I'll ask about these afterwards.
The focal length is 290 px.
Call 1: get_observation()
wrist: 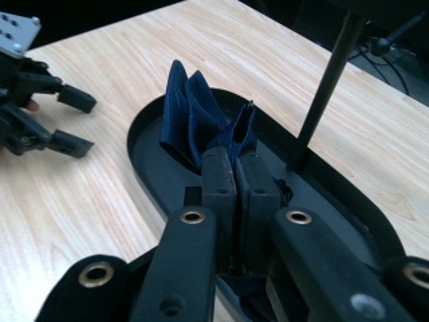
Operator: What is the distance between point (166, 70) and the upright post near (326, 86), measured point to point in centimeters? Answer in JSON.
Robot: {"value_cm": 25.7}
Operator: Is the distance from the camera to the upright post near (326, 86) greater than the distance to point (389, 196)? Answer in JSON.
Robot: {"value": false}
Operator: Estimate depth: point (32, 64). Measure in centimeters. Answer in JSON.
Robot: {"value_cm": 30.3}
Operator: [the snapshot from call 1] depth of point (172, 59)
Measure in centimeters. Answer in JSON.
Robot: {"value_cm": 43.1}
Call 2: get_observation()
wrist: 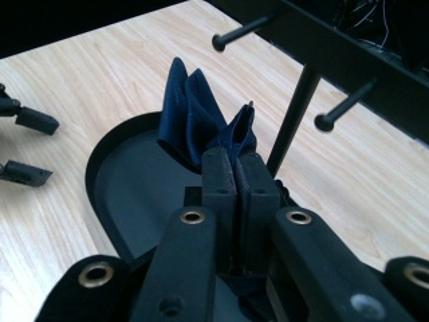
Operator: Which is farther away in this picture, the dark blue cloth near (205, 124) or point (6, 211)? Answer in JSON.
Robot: {"value": "point (6, 211)"}
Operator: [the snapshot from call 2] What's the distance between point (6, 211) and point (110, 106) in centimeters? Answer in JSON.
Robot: {"value_cm": 16.8}
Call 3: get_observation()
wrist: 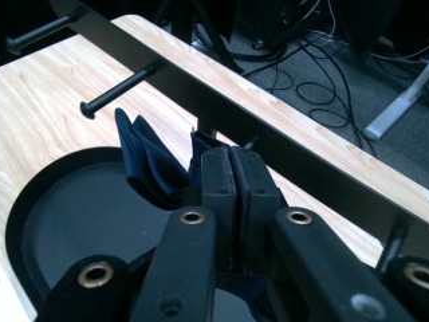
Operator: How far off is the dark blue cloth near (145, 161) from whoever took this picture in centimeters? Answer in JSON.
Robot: {"value_cm": 14.8}
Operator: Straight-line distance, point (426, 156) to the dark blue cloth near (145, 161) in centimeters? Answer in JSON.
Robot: {"value_cm": 145.2}
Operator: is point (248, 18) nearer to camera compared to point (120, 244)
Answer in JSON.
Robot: {"value": false}
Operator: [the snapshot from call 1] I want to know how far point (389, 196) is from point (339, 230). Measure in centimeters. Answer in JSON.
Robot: {"value_cm": 7.5}
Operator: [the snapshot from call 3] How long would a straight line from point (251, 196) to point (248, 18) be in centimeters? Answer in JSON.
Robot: {"value_cm": 162.4}
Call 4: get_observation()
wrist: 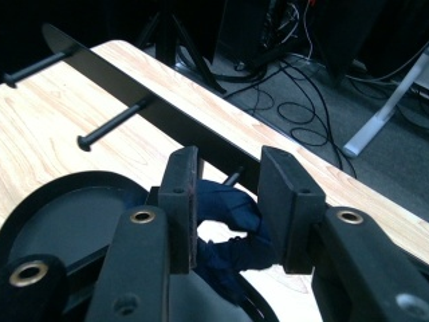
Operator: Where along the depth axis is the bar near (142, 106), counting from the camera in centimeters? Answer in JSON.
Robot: {"value_cm": 16.0}
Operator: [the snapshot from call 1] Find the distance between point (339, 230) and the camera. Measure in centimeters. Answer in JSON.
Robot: {"value_cm": 27.2}
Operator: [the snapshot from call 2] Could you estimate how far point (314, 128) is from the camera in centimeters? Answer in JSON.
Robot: {"value_cm": 37.6}
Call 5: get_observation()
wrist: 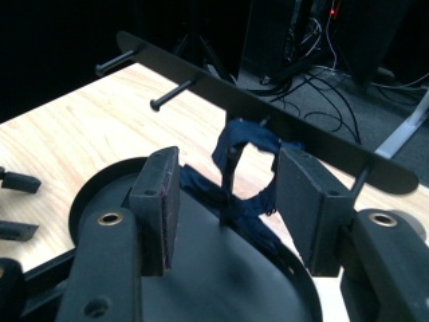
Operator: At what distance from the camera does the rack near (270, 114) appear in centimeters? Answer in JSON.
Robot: {"value_cm": 19.2}
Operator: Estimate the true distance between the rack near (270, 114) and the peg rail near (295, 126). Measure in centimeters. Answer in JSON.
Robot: {"value_cm": 1.8}
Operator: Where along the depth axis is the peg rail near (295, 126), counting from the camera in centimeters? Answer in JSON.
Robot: {"value_cm": 18.5}
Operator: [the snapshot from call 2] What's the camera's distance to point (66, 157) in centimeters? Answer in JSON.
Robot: {"value_cm": 31.9}
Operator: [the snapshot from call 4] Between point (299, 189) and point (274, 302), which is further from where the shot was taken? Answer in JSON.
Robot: {"value": "point (274, 302)"}
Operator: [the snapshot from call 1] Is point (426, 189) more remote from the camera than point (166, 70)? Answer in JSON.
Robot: {"value": false}
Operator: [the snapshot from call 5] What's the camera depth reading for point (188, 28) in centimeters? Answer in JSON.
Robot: {"value_cm": 136.5}
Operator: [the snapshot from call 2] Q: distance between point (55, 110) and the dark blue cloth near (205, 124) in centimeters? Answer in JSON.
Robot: {"value_cm": 29.6}
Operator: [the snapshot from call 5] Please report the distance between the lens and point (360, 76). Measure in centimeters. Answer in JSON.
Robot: {"value_cm": 148.8}
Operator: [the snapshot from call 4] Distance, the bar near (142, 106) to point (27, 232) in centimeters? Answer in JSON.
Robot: {"value_cm": 22.4}
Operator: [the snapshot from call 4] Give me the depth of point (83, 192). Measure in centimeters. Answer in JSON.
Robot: {"value_cm": 32.6}
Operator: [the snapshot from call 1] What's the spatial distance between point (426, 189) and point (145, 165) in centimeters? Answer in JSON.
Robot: {"value_cm": 29.6}
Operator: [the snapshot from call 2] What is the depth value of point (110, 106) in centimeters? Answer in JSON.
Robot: {"value_cm": 37.1}
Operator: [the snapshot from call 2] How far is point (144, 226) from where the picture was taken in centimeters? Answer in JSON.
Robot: {"value_cm": 27.6}
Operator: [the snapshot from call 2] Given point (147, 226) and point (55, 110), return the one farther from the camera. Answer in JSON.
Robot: {"value": "point (55, 110)"}
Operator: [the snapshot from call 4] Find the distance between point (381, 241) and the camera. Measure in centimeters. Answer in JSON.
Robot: {"value_cm": 6.2}
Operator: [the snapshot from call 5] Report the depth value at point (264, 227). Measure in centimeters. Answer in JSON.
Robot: {"value_cm": 25.1}
